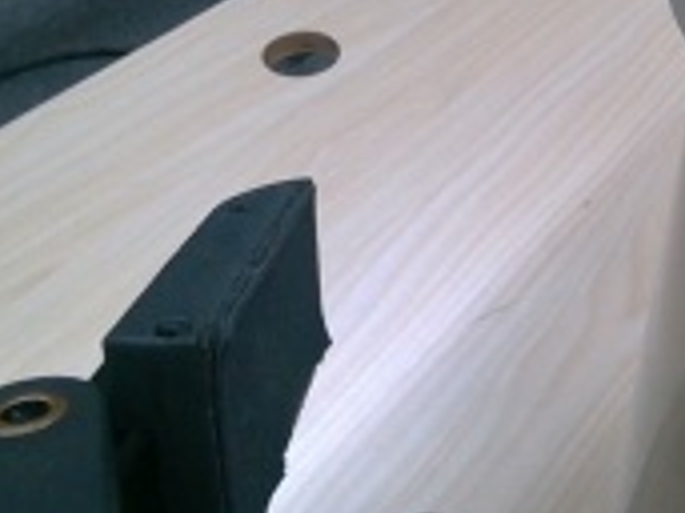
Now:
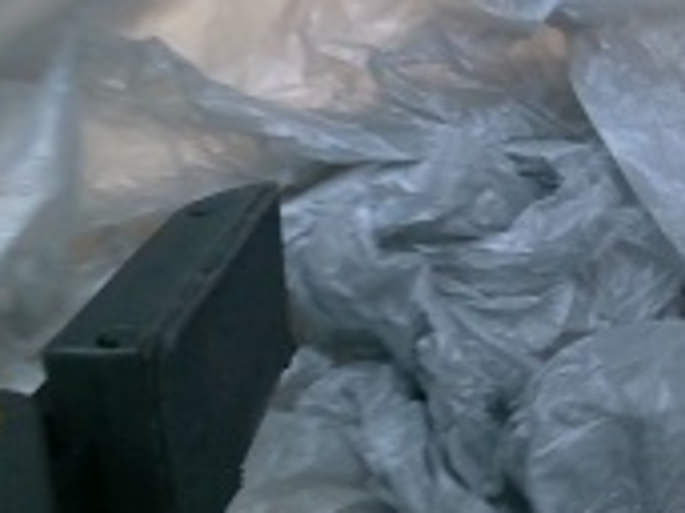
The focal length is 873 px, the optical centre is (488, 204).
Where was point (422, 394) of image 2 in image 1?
out of view
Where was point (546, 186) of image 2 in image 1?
out of view
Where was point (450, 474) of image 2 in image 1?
out of view
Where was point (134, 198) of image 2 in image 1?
out of view
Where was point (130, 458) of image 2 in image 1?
on the gripper
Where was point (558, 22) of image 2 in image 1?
out of view
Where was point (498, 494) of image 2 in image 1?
out of view
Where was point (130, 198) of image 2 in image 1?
out of view
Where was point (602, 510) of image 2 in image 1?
out of view
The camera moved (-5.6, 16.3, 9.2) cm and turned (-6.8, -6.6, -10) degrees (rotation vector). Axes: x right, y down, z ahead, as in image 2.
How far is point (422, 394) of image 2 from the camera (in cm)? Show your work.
In image 1: out of view, so can't triangulate
Estimated depth ≈ 14.3 cm
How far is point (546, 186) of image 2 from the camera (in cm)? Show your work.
In image 1: out of view, so can't triangulate
Estimated depth ≈ 17.8 cm
